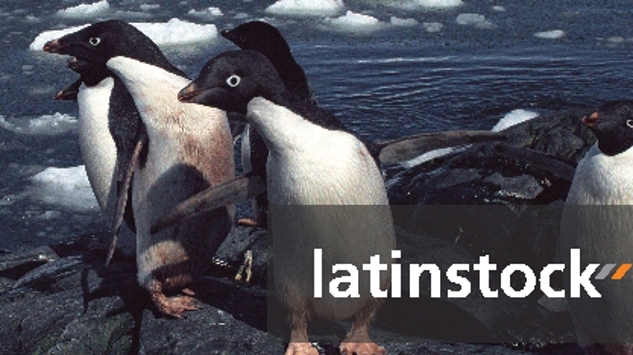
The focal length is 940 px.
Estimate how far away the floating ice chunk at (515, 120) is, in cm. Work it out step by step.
Endpoints: (491, 131), (538, 113)
Actual size ≈ 37.7 cm
Apparent size = √((538 - 491)² + (131 - 113)²) = 50 px
Depth = focal length · actual size / apparent size = 940 · 37.7 / 50 = 708.8 cm
